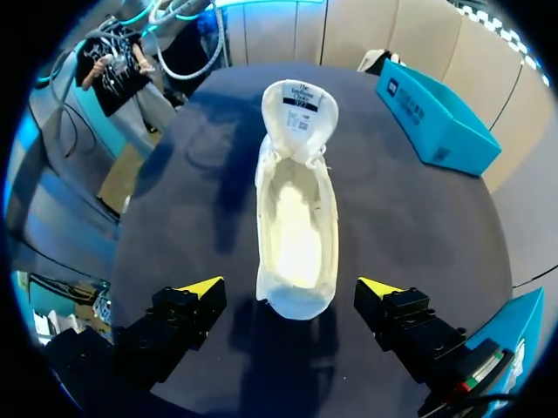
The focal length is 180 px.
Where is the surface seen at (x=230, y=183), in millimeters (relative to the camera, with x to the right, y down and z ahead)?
(-101, -52, 291)

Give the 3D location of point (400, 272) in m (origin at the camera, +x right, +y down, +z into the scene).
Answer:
(0.163, 0.087, 0.230)

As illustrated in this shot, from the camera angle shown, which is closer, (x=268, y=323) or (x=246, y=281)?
(x=268, y=323)

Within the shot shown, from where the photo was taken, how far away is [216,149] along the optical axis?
12.95 inches

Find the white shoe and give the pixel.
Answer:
(296,217)

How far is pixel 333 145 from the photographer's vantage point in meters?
0.340

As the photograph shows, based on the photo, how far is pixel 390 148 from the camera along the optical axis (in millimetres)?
350

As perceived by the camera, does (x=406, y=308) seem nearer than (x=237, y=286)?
Yes

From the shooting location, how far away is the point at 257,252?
9.49 inches

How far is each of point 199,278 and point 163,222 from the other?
12.0 centimetres

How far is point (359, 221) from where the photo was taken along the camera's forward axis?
267mm

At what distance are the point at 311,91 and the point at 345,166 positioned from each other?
19.4cm

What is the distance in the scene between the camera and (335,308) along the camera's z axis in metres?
0.210

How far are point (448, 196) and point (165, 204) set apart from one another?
577 mm

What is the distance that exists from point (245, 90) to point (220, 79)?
0.192 m

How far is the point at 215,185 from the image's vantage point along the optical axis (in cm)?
28.9

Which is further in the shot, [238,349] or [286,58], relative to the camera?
[286,58]

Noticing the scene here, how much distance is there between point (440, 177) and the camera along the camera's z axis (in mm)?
323
